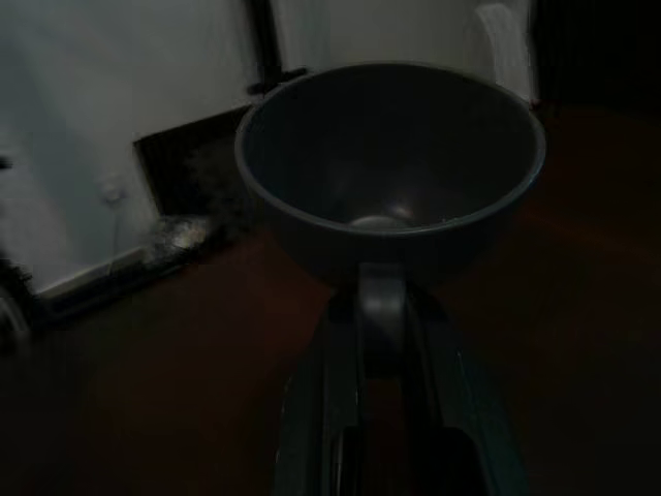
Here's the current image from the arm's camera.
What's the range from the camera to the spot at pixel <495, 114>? 13.9 centimetres.
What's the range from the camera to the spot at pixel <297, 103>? 15.3 centimetres.
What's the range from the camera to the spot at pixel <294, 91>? 15.0 centimetres.
